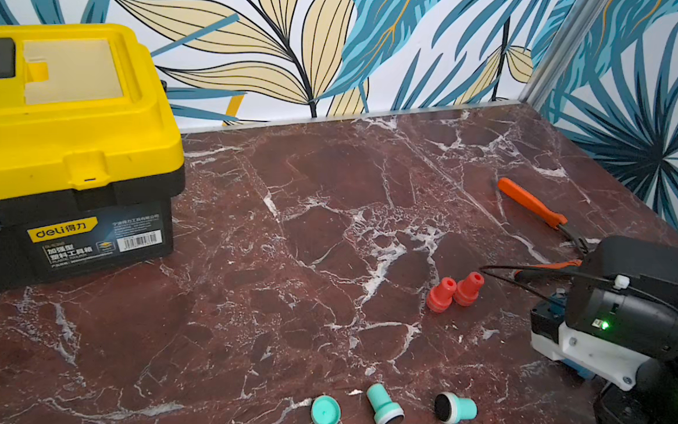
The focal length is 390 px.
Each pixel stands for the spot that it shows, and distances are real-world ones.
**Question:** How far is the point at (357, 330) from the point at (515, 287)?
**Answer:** 23.3 cm

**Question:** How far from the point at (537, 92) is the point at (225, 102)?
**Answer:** 70.1 cm

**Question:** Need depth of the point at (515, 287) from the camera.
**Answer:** 52.8 cm

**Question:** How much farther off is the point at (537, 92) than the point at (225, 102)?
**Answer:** 32.3 cm

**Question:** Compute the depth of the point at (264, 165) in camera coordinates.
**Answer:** 56.6 cm

